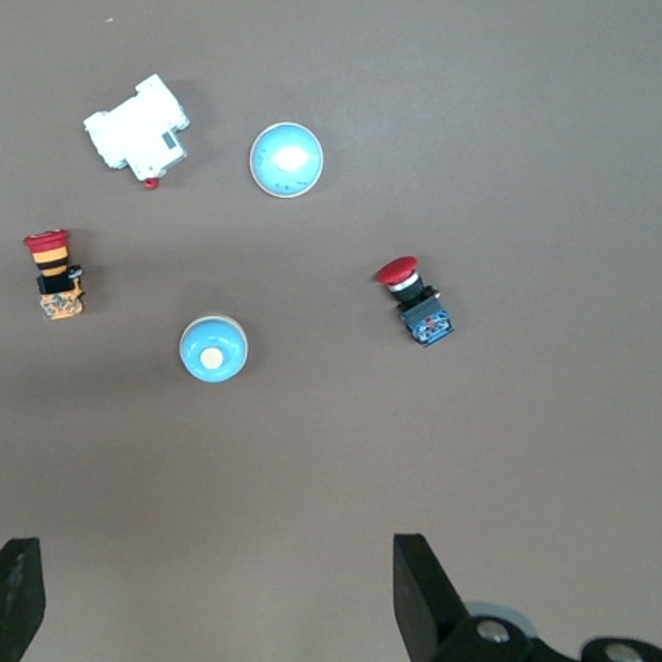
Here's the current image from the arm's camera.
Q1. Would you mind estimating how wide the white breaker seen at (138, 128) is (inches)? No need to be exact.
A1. 3 inches

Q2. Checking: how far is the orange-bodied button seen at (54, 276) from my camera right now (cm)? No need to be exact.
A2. 53 centimetres

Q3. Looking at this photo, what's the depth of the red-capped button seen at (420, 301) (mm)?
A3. 535 millimetres

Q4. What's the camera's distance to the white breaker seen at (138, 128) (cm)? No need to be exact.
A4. 50 centimetres

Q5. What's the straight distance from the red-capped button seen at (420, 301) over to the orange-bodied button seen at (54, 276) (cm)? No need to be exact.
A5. 33 centimetres

